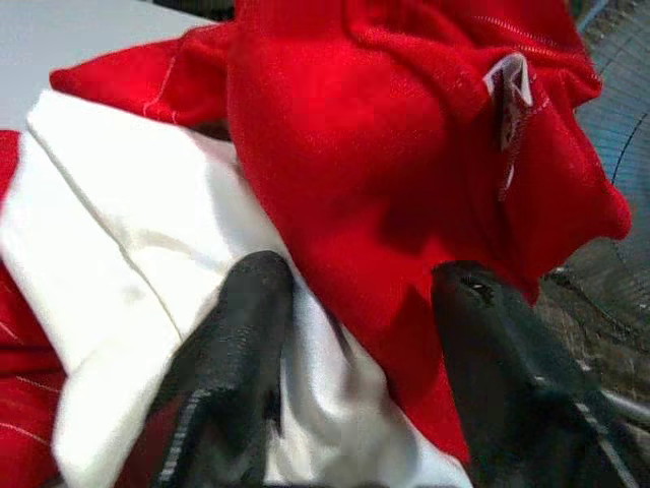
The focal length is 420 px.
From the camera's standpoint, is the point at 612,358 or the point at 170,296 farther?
the point at 612,358

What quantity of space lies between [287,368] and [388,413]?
0.027 metres

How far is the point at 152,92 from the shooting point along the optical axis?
0.501ft

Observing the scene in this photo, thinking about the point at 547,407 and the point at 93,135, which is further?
the point at 93,135

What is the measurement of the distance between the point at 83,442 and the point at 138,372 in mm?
15

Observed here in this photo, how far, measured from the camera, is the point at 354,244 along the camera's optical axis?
102mm

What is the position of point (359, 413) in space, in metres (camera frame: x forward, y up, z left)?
(0.095, -0.038, -0.008)

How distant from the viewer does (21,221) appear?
11.2 centimetres

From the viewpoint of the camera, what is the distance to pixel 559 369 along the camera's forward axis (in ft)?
0.202

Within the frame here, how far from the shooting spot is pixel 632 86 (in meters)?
0.393

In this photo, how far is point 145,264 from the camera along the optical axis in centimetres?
10.5

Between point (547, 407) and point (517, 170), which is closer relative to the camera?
point (547, 407)

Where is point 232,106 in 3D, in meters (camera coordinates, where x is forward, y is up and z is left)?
(0.098, 0.034, 0.022)

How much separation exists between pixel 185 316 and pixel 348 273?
3.9cm

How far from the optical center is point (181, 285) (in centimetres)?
10.2

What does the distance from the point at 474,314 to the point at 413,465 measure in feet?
0.142

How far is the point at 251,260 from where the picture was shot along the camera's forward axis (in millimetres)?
95

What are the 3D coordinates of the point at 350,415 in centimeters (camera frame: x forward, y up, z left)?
(9.4, -3.8, -0.6)

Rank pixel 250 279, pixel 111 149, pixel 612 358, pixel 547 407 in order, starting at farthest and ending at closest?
1. pixel 612 358
2. pixel 111 149
3. pixel 250 279
4. pixel 547 407

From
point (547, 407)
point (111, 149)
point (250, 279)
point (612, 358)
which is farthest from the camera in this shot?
point (612, 358)

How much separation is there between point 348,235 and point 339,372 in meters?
0.033

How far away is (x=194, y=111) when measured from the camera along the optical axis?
14.4 cm

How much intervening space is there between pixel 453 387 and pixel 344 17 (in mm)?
89
